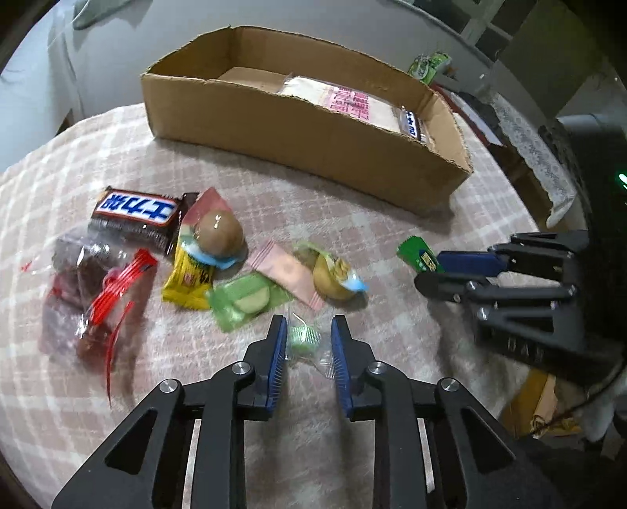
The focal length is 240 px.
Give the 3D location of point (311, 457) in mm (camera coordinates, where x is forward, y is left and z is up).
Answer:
(98, -1, -106)

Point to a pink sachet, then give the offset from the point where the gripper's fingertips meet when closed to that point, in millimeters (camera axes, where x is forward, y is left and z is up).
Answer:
(285, 274), offset (2, 13, 27)

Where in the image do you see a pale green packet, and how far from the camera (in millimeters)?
[243,301], 123 millimeters

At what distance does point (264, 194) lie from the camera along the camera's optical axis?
158 mm

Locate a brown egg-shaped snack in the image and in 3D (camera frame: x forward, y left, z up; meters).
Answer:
[220,234], at (0.119, 0.047, 0.014)

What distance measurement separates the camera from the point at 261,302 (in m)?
0.125

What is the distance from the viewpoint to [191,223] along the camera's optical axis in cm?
11.9

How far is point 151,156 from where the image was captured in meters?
0.147

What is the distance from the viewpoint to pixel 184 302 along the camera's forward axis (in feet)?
0.366

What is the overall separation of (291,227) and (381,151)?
0.076m

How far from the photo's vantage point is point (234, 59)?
20.6 cm

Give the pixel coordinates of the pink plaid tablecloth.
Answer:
[78,165]

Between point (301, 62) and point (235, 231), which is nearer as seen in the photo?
point (235, 231)

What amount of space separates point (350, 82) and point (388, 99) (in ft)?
0.165

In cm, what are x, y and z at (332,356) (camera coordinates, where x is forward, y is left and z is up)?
(12.3, -1.3, -5.2)

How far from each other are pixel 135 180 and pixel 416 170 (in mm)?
200

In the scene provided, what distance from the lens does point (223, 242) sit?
0.120 metres

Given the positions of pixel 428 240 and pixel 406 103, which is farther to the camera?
pixel 406 103

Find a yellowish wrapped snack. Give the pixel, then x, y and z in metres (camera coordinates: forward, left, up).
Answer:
(333, 274), at (0.118, -0.012, -0.007)

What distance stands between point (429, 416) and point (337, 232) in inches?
4.85

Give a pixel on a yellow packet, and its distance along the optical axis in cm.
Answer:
(188, 282), 11.2 cm

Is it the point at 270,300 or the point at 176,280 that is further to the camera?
the point at 270,300

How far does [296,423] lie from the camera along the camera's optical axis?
0.105 metres
